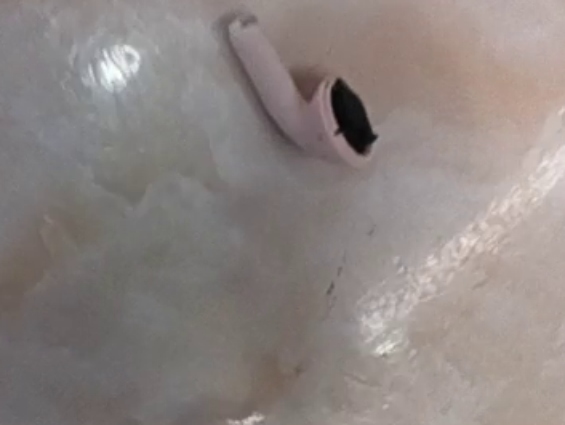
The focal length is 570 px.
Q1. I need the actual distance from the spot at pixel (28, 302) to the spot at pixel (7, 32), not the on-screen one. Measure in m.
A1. 0.053 m

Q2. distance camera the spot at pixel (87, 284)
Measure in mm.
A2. 104 mm

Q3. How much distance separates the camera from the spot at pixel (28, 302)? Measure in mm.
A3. 104 mm

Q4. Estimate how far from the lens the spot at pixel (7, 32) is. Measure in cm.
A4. 9.3 cm

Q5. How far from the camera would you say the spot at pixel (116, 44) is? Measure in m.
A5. 0.096 m

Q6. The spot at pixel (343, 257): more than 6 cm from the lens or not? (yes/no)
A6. yes

